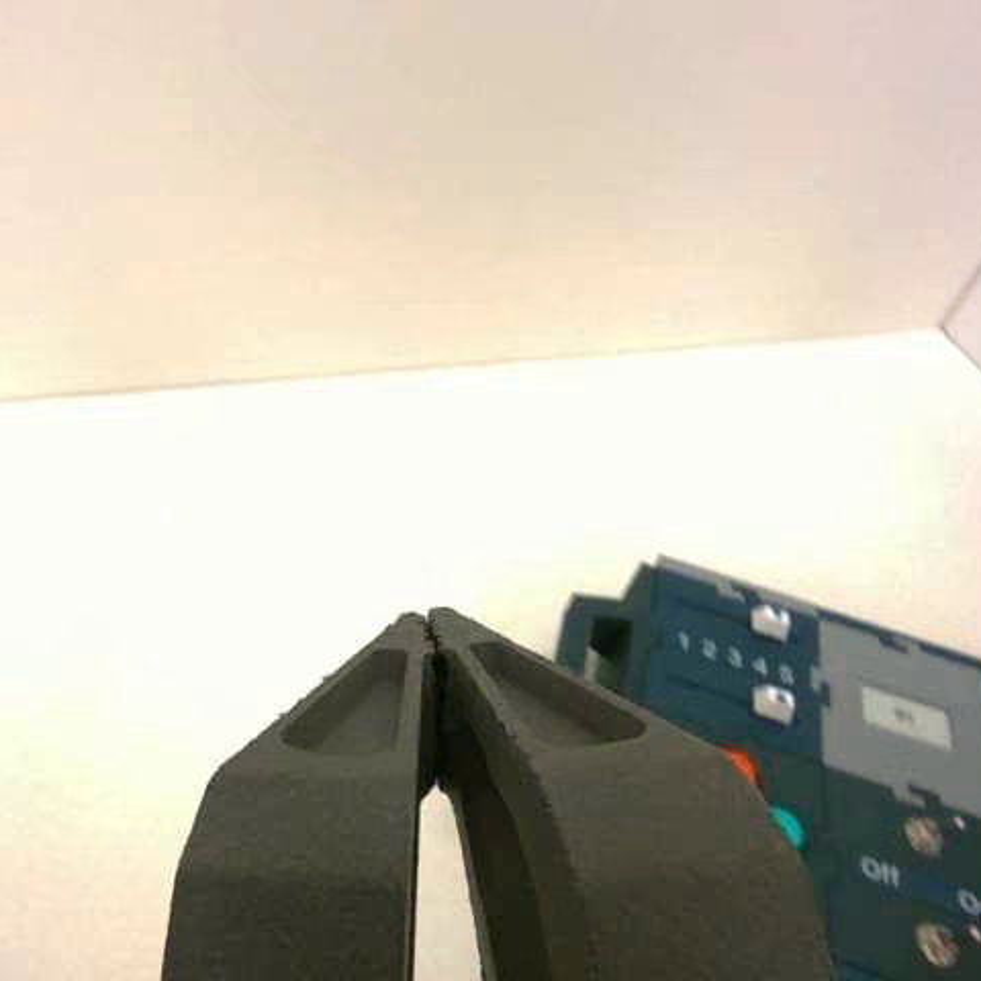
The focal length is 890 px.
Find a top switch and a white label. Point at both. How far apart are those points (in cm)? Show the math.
Top switch: pixel (771, 622), depth: about 51.4 cm
White label: pixel (898, 714), depth: about 49.4 cm
Gap across the image: about 8.0 cm
Depth gap = 51.4 - 49.4 = 2.0 cm
Distance = sqrt(gap across the image^2 + depth gap^2) = sqrt(8.0^2 + 2.0^2) = 8.2 cm
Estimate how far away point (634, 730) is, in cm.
9.0
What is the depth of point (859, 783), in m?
0.461
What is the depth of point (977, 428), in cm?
81.2
